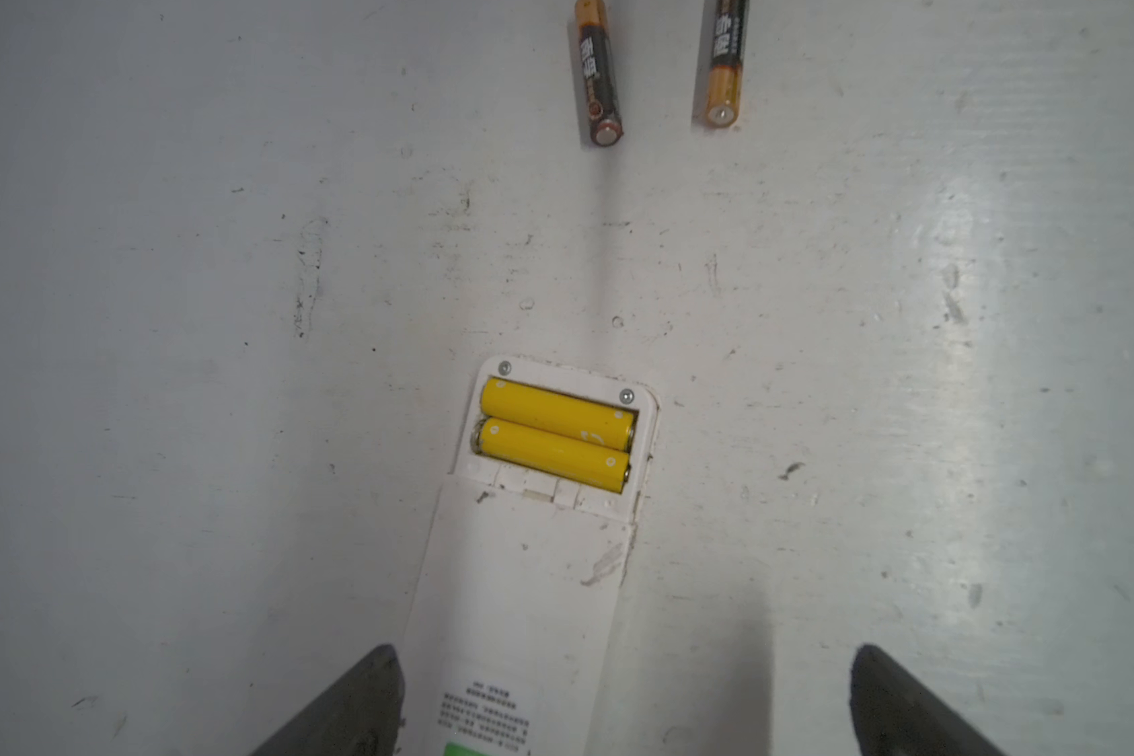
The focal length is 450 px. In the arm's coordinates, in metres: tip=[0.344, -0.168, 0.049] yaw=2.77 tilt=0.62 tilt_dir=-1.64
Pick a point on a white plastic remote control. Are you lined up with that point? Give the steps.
White plastic remote control: pixel (524, 598)
Spot straight below the gripper: (641, 617)
Error right in the image ≈ -0.035 m
Error up in the image ≈ 0.004 m
Image right, in the arm's axes = (cos(yaw), sin(yaw)) = (cos(2.77), sin(2.77)) = (-0.932, 0.363)
Image up, in the arm's axes = (-sin(yaw), cos(yaw)) = (-0.363, -0.932)
Move = error right × image right + error up × image up = -0.035 × (-0.932, 0.363) + 0.004 × (-0.363, -0.932) = (0.031, -0.016) m
Target = tip + move = (0.344, -0.168) + (0.031, -0.016) = (0.375, -0.184) m
Length of the move = √(0.031² + (-0.016)²) = 0.035 m
Lined up (within 0.02 m)? 0.035 ≥ 0.02, so no
